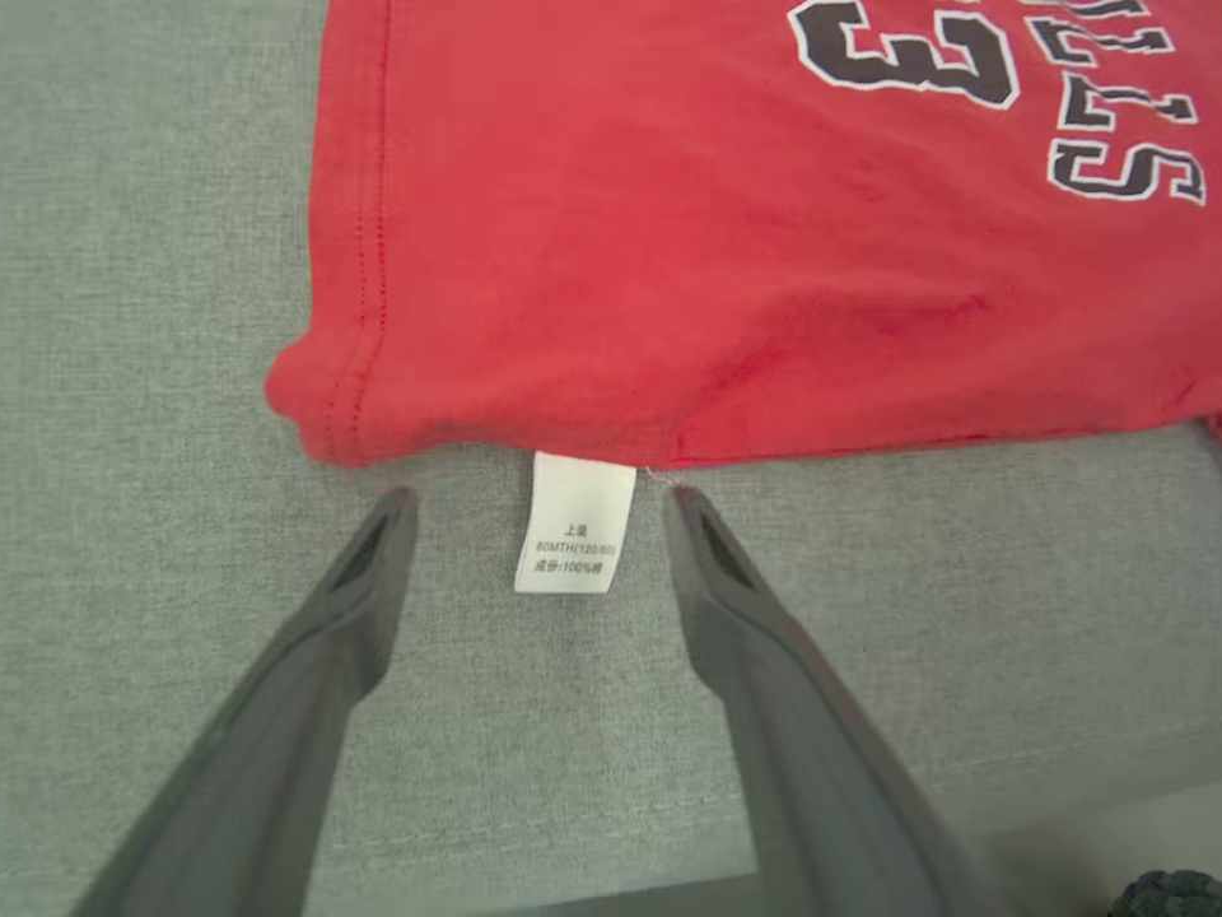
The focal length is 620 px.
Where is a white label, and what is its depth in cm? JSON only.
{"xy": [574, 522], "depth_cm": 14.9}
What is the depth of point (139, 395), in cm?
14.5
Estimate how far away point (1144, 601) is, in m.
0.16
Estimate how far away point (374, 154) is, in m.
0.17
